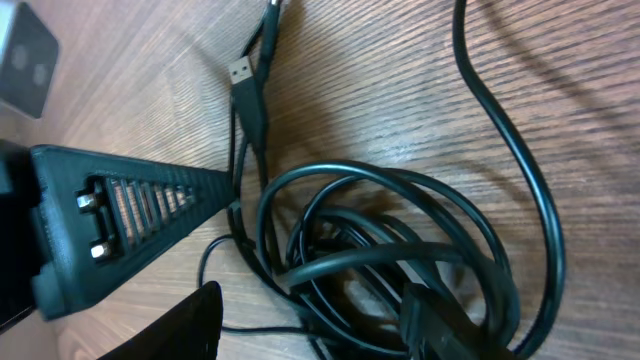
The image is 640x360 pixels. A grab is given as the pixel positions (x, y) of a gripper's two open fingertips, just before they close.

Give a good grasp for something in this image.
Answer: [[464, 147], [556, 94]]

